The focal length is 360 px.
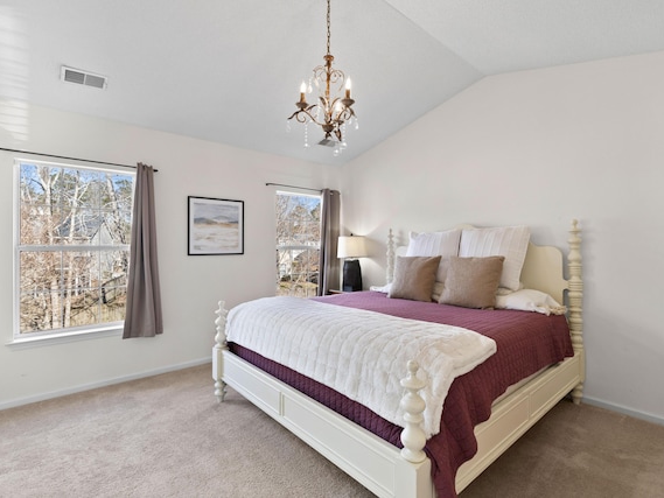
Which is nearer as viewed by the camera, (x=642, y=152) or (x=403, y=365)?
(x=403, y=365)

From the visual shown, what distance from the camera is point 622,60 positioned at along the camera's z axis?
2622mm

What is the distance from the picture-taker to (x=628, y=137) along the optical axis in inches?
102

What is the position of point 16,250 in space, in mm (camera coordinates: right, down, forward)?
(-2467, 8, 2793)

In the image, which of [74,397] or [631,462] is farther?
[74,397]

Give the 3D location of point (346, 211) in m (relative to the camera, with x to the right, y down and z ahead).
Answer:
(0.19, -0.51, 4.85)

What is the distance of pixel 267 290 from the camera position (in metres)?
4.23

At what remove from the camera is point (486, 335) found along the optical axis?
6.15 ft

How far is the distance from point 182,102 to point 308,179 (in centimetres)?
185

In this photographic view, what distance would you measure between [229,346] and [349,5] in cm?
259

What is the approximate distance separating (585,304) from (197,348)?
3.56 metres

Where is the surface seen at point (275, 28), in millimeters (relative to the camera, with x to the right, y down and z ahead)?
(-385, -1520, 2458)

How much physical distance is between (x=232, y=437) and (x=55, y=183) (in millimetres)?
2596

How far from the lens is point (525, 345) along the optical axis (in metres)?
2.04

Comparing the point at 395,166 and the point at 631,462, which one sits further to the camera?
the point at 395,166

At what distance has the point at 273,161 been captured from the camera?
4253 millimetres

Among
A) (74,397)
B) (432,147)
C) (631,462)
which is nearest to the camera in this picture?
(631,462)

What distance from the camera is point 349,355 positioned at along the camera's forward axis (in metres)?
1.72

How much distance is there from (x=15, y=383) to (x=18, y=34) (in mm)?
2482

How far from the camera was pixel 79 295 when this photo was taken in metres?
3.19

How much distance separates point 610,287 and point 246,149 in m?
3.62

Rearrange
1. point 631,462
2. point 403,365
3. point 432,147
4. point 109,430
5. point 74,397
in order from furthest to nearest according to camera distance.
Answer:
point 432,147 → point 74,397 → point 109,430 → point 631,462 → point 403,365

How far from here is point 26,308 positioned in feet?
9.59
